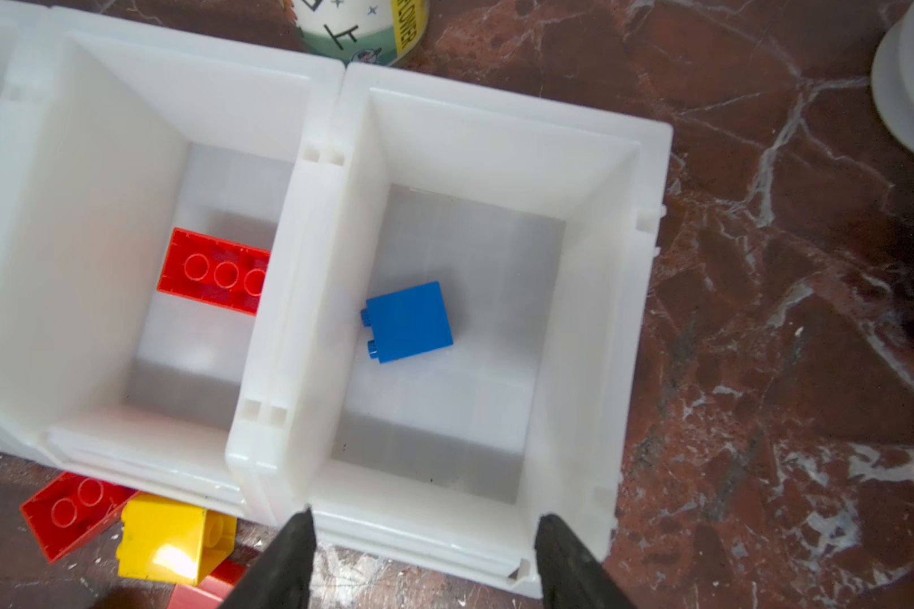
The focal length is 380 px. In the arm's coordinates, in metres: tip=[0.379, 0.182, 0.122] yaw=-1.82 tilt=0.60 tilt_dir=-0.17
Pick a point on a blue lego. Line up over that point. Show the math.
Blue lego: at (406, 318)
Going straight down, the gripper lands at: (435, 444)
Error right in the image ≈ -0.014 m
Error up in the image ≈ 0.060 m
Image right, in the arm's axes = (cos(yaw), sin(yaw)) = (cos(-1.82), sin(-1.82)) = (-0.247, -0.969)
Image up, in the arm's axes = (-sin(yaw), cos(yaw)) = (0.969, -0.247)
Move = error right × image right + error up × image up = -0.014 × (-0.247, -0.969) + 0.060 × (0.969, -0.247) = (0.062, -0.001) m
New position = tip + move = (0.379, 0.182) + (0.062, -0.001) = (0.441, 0.181) m
Distance to move = √(0.062² + (-0.001)²) = 0.062 m
Lined up before moving (within 0.02 m)? 0.062 ≥ 0.02, so no
